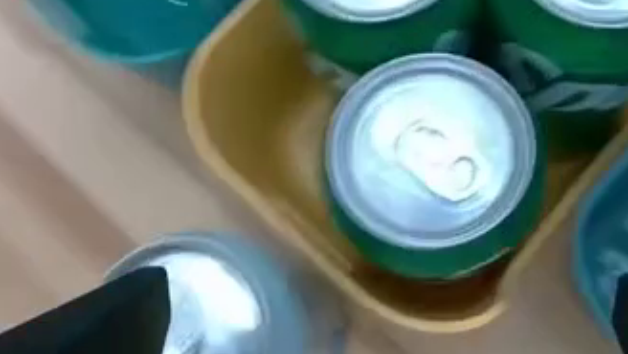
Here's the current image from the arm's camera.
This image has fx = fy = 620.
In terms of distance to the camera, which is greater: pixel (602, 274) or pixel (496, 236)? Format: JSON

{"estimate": "pixel (602, 274)"}

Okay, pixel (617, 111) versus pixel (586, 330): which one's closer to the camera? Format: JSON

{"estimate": "pixel (617, 111)"}

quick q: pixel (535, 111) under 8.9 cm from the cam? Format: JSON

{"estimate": false}

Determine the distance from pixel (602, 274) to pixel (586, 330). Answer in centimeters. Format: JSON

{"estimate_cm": 2.4}

